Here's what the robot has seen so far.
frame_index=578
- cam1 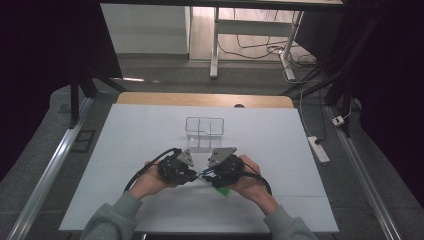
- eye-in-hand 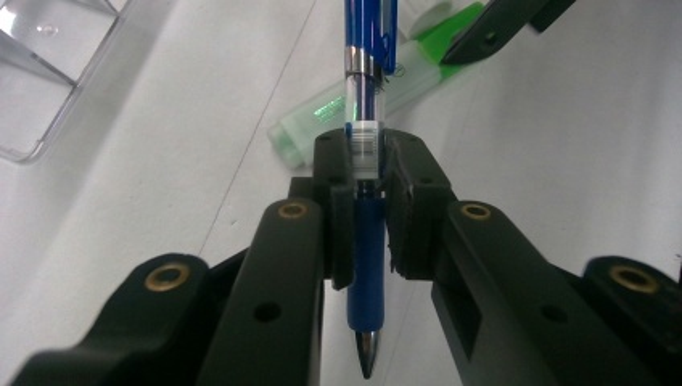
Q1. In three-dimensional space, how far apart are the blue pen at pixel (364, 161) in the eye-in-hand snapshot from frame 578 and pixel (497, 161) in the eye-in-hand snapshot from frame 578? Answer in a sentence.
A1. The estimated distance from pixel (497, 161) in the eye-in-hand snapshot from frame 578 to the blue pen at pixel (364, 161) in the eye-in-hand snapshot from frame 578 is 9.9 cm.

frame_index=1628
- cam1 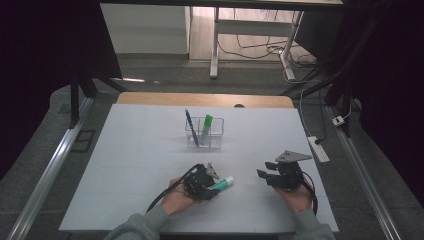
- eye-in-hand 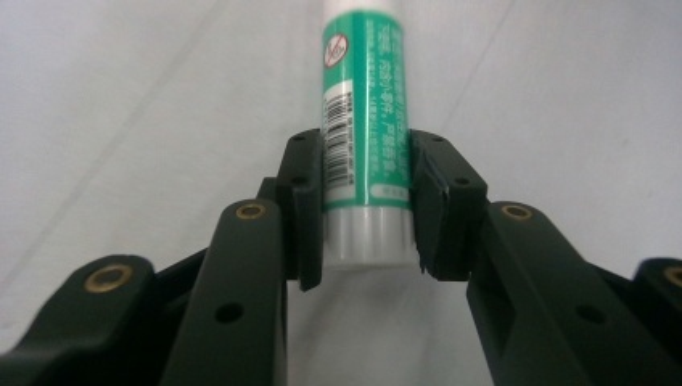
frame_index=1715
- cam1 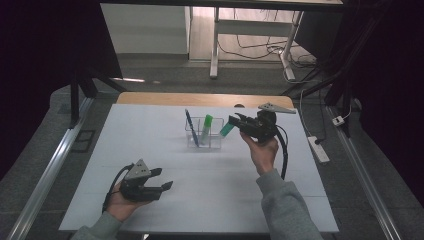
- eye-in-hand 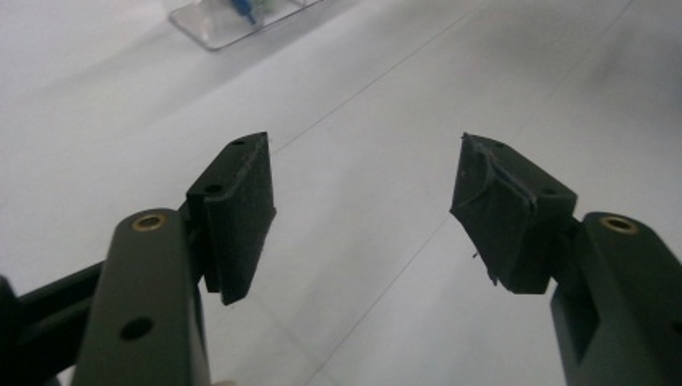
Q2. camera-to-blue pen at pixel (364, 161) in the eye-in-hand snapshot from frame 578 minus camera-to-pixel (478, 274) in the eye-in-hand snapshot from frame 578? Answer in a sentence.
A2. The depth offset of the blue pen at pixel (364, 161) in the eye-in-hand snapshot from frame 578 relative to pixel (478, 274) in the eye-in-hand snapshot from frame 578 is 3.2 cm.

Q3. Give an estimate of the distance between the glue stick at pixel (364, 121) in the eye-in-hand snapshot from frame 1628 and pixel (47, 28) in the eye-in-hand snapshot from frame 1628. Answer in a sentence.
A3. The distance from the glue stick at pixel (364, 121) in the eye-in-hand snapshot from frame 1628 to pixel (47, 28) in the eye-in-hand snapshot from frame 1628 is 12.2 cm.

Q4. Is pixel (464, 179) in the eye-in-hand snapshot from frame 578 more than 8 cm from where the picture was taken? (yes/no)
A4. yes

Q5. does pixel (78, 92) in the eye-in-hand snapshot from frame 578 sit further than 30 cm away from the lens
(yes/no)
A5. no

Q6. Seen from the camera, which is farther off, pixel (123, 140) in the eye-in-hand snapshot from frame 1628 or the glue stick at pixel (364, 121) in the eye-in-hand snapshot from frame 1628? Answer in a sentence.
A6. Of the pair pixel (123, 140) in the eye-in-hand snapshot from frame 1628 and the glue stick at pixel (364, 121) in the eye-in-hand snapshot from frame 1628, the one farther out is pixel (123, 140) in the eye-in-hand snapshot from frame 1628.

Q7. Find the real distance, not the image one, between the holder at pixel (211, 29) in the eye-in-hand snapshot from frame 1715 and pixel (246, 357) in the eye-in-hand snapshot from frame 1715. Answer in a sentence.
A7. The vector from the holder at pixel (211, 29) in the eye-in-hand snapshot from frame 1715 to pixel (246, 357) in the eye-in-hand snapshot from frame 1715 has a length of 21.5 cm.

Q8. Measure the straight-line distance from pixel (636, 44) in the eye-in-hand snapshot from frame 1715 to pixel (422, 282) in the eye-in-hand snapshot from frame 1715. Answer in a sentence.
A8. A straight line from pixel (636, 44) in the eye-in-hand snapshot from frame 1715 to pixel (422, 282) in the eye-in-hand snapshot from frame 1715 would be 29.0 cm long.

